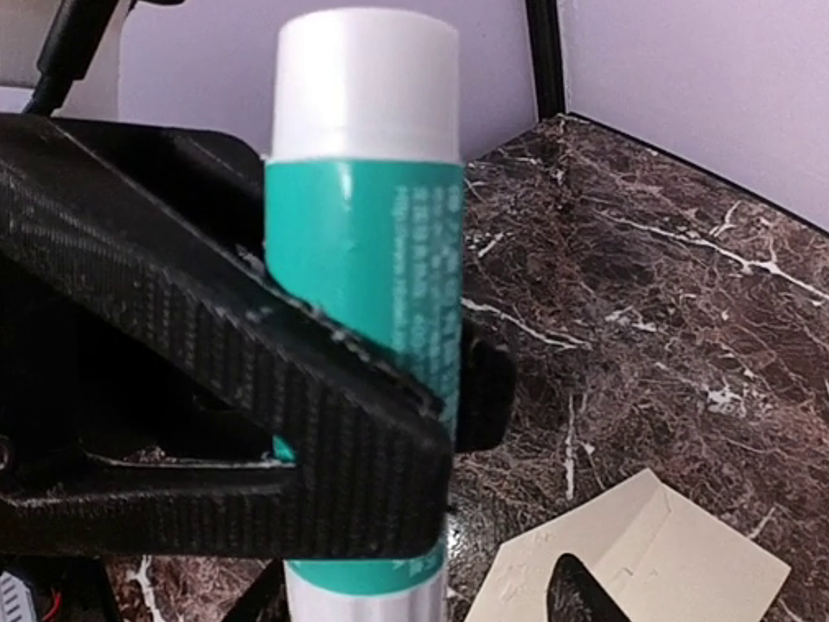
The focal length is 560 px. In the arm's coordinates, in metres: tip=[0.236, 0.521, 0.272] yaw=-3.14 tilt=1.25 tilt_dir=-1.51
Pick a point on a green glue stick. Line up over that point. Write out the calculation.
Green glue stick: pixel (365, 164)
Going straight down, the gripper lands at: (423, 582)
Offset right in the picture ≈ 0.007 m, after correcting for the viewing angle (in raw pixels, the point is left of the landing spot)
Offset up in the picture ≈ 0.016 m
Picture right, in the arm's axes = (cos(yaw), sin(yaw)) = (cos(-3.14), sin(-3.14)) = (-1.000, -0.002)
Picture up, in the arm's axes = (-sin(yaw), cos(yaw)) = (0.002, -1.000)
Move = offset right × picture right + offset up × picture up = 0.007 × (-1.000, -0.002) + 0.016 × (0.002, -1.000) = (-0.007, -0.016) m
Goal = tip + move = (0.236, 0.521) + (-0.007, -0.016) = (0.229, 0.505) m
Length of the move = √((-0.007)² + (-0.016)²) = 0.017 m
Lined up before moving (within 0.02 m)? 0.017 < 0.02, so yes
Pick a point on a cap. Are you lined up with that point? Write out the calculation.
Cap: pixel (365, 74)
Going straight down, the gripper lands at: (423, 582)
Offset right in the picture ≈ 0.008 m, after correcting for the viewing angle (in raw pixels, the point is left of the landing spot)
Offset up in the picture ≈ 0.022 m
Picture right, in the arm's axes = (cos(yaw), sin(yaw)) = (cos(-3.14), sin(-3.14)) = (-1.000, -0.002)
Picture up, in the arm's axes = (-sin(yaw), cos(yaw)) = (0.002, -1.000)
Move = offset right × picture right + offset up × picture up = 0.008 × (-1.000, -0.002) + 0.022 × (0.002, -1.000) = (-0.008, -0.022) m
Goal = tip + move = (0.236, 0.521) + (-0.008, -0.022) = (0.228, 0.499) m
Length of the move = √((-0.008)² + (-0.022)²) = 0.023 m
Lined up (within 0.02 m)? 0.023 ≥ 0.02, so no
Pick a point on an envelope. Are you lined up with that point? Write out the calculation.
Envelope: pixel (693, 583)
Going straight down, the gripper lands at: (423, 582)
Offset right in the picture ≈ 0.127 m
Offset up in the picture ≈ 0.056 m
Picture right, in the arm's axes = (cos(yaw), sin(yaw)) = (cos(-3.14), sin(-3.14)) = (-1.000, -0.002)
Picture up, in the arm's axes = (-sin(yaw), cos(yaw)) = (0.002, -1.000)
Move = offset right × picture right + offset up × picture up = 0.127 × (-1.000, -0.002) + 0.056 × (0.002, -1.000) = (-0.127, -0.056) m
Goal = tip + move = (0.236, 0.521) + (-0.127, -0.056) = (0.109, 0.465) m
Length of the move = √((-0.127)² + (-0.056)²) = 0.139 m
Lined up (within 0.02 m)? 0.139 ≥ 0.02, so no
